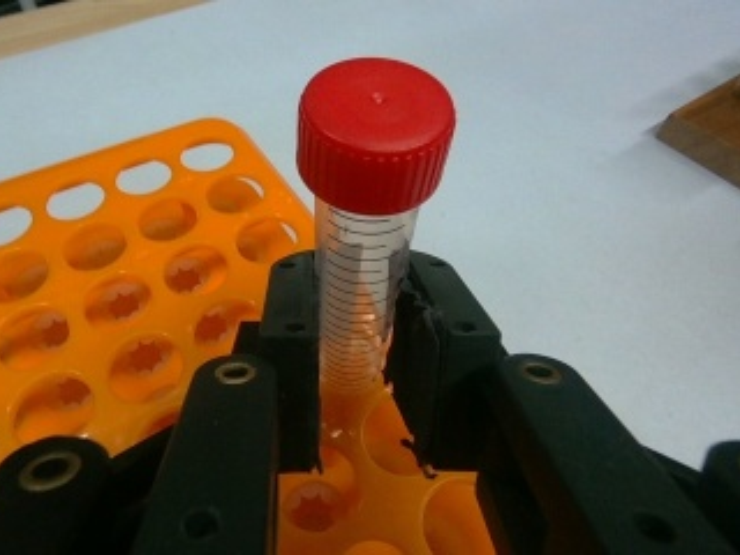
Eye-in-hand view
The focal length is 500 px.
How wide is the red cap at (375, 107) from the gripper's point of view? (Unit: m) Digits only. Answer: 0.017
